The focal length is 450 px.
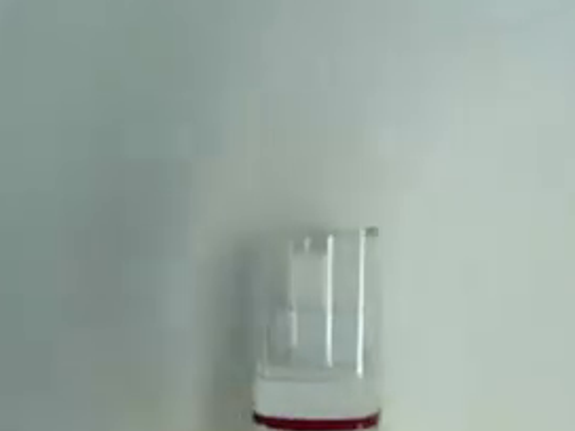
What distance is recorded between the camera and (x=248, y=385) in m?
0.12

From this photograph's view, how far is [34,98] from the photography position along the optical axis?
0.13m

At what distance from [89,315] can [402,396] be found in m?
0.10

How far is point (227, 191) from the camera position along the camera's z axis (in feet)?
0.42

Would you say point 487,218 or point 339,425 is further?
point 487,218

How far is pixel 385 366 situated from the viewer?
0.406 ft

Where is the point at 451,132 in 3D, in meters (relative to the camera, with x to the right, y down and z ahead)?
(0.051, -0.027, 0.133)

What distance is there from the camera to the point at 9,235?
12.4 centimetres

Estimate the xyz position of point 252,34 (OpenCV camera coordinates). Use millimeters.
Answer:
(-12, -58, 135)

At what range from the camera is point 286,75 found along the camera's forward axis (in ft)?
0.44

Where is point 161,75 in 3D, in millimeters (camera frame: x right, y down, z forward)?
(-39, -45, 132)

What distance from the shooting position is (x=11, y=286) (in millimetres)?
122

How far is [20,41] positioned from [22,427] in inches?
5.22

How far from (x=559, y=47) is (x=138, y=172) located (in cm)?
15.5

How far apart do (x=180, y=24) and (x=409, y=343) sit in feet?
0.40

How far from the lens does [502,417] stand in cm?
12.3

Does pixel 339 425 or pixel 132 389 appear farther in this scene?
pixel 132 389

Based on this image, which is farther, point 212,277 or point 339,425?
point 212,277

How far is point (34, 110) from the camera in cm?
13.0

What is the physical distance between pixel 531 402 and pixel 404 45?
0.13 metres

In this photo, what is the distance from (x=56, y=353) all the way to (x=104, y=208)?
47mm
